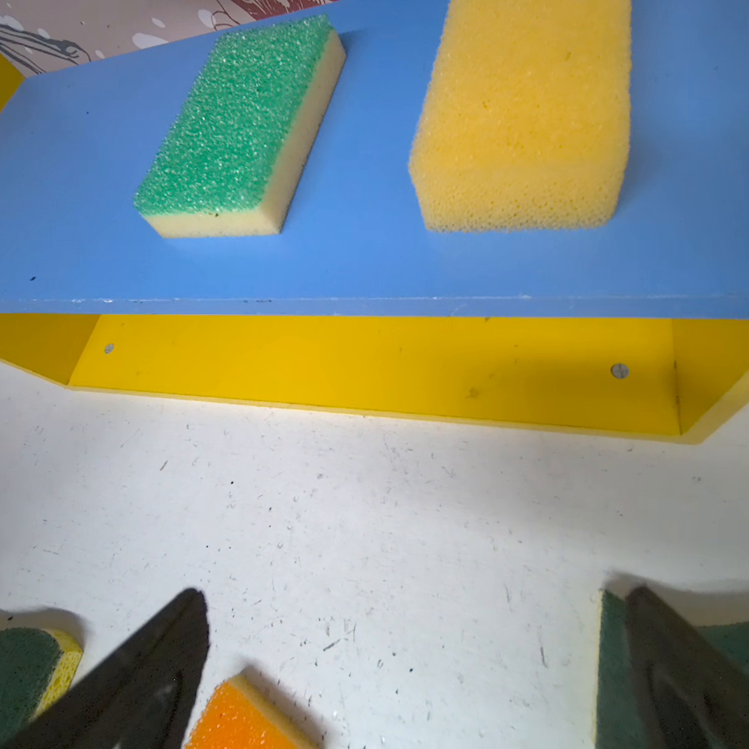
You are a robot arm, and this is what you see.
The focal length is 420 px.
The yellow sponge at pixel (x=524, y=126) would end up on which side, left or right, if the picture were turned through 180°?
Left
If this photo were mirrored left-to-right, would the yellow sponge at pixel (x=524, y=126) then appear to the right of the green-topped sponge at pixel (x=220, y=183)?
No
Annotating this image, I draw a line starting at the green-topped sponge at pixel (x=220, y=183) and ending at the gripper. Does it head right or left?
Right
